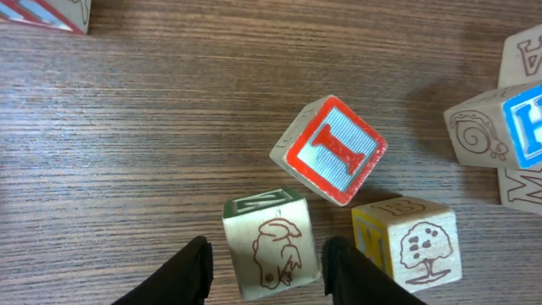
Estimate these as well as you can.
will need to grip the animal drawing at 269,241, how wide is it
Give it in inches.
0.6
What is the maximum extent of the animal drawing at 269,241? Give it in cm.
2.4
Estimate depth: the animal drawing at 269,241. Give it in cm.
9.4
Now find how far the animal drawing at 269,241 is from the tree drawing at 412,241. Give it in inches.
2.2
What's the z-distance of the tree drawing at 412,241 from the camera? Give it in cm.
10.5
